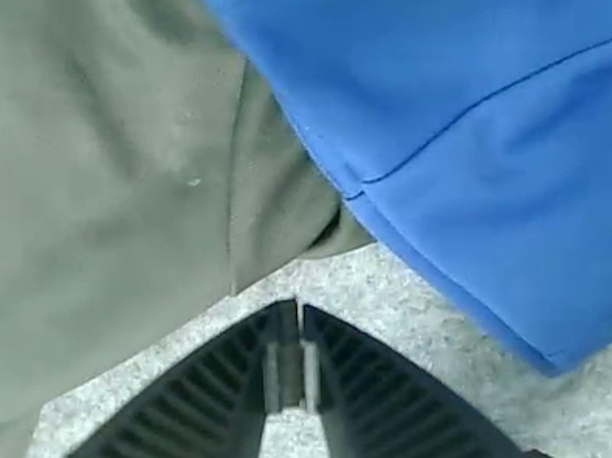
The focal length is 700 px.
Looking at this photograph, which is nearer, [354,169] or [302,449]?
[354,169]

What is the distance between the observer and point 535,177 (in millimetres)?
172

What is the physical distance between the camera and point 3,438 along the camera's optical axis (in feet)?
0.725

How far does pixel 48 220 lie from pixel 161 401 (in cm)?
8.6

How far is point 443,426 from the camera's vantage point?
96 mm

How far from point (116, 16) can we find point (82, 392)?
0.132m

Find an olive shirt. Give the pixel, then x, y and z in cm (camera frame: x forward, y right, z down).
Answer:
(34, 138), at (16.6, -6.3, -2.1)

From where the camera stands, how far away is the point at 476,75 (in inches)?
6.30

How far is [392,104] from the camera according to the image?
0.160 metres

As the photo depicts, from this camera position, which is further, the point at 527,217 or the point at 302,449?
the point at 302,449

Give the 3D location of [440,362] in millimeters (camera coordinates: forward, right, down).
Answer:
(226, 44, 43)

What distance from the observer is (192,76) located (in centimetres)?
16.9

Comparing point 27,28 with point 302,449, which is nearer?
point 27,28

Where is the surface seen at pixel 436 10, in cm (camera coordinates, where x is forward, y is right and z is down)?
(15.4, 2.9, -4.9)

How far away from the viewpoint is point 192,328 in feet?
0.731

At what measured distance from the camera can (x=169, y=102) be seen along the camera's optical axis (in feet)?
0.557

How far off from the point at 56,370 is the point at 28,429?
1.63 inches

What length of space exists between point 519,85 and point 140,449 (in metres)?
0.117
